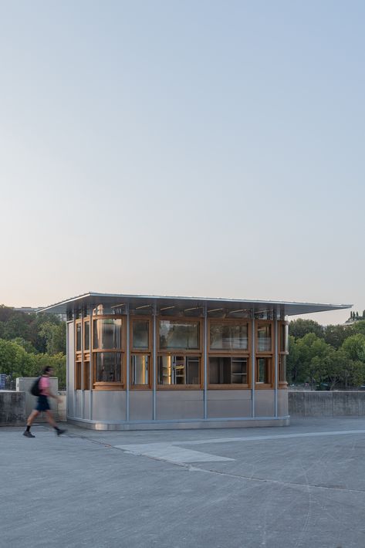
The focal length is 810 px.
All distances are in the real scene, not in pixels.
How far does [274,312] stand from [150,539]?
17.5 metres

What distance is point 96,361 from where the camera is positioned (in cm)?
2316

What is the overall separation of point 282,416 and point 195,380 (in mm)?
3325

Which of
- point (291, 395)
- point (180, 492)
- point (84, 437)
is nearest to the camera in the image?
point (180, 492)

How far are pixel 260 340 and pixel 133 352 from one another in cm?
432

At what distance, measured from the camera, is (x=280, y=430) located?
22.8 metres

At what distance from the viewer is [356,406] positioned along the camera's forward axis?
100 ft

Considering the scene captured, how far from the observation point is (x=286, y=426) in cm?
2467

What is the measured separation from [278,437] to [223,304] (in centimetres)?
494

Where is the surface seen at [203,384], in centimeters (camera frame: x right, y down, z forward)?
(61, 325, 2381)

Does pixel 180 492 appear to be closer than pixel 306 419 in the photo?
Yes

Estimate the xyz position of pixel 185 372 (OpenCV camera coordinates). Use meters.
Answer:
(0.09, 2.89, 23.77)

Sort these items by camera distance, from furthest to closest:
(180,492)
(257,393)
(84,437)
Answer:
(257,393) > (84,437) > (180,492)

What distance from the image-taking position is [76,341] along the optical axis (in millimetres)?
25031

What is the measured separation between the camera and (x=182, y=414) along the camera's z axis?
23.4m

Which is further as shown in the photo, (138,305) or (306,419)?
(306,419)

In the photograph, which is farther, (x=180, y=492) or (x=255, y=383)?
(x=255, y=383)

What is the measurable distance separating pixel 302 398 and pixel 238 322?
20.7ft

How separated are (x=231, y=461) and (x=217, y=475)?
5.87 feet

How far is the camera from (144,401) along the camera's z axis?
22.9 meters

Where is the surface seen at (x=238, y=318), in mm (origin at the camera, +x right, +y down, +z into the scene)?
(1682, 1343, 24531)

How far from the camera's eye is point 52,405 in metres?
25.4

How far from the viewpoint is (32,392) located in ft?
63.3
